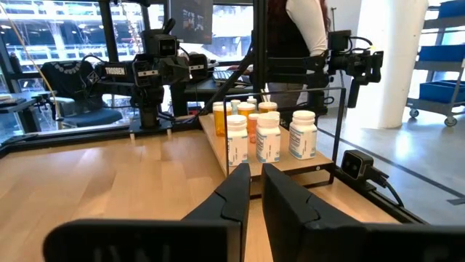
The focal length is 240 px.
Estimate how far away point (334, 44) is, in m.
0.82
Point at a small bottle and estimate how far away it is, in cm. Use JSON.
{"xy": [269, 132], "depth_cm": 41.2}
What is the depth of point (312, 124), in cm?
43.3
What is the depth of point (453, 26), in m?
3.20
